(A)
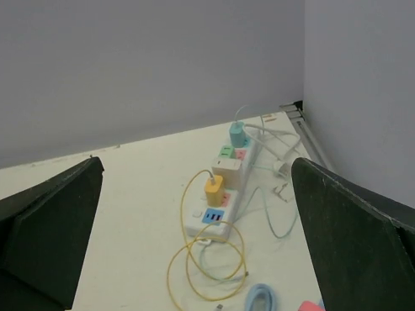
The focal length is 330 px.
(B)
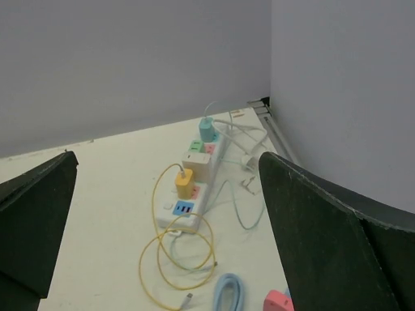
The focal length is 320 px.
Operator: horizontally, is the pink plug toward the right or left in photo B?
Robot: right
